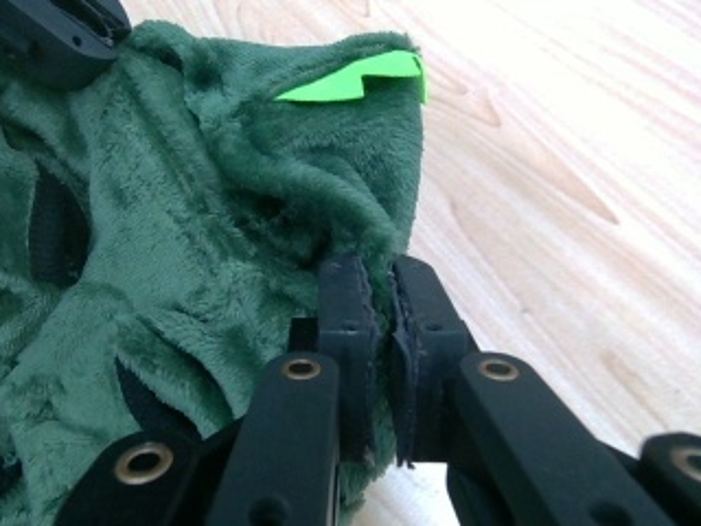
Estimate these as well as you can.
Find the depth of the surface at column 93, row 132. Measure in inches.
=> 5.0
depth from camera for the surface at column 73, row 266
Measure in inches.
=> 5.6
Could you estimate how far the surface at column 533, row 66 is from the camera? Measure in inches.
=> 10.0
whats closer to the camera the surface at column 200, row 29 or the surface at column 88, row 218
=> surface at column 88, row 218
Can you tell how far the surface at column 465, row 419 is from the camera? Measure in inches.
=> 2.7
